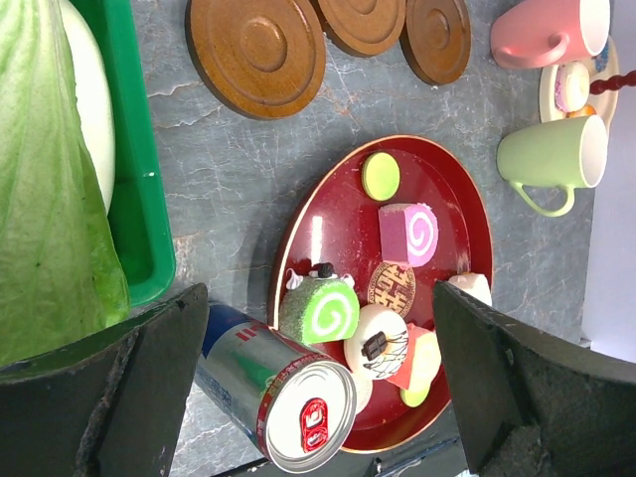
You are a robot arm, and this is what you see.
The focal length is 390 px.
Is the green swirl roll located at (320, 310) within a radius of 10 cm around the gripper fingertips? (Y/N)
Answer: N.
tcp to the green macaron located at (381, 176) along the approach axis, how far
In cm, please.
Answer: 19.5
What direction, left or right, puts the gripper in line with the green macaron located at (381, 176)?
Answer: right
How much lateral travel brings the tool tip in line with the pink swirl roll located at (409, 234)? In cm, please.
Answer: right by 8.0
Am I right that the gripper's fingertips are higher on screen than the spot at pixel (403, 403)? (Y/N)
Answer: Y.
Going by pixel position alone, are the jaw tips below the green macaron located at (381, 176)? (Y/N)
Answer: Y.
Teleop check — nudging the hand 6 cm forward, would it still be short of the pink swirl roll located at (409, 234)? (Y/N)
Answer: Y.
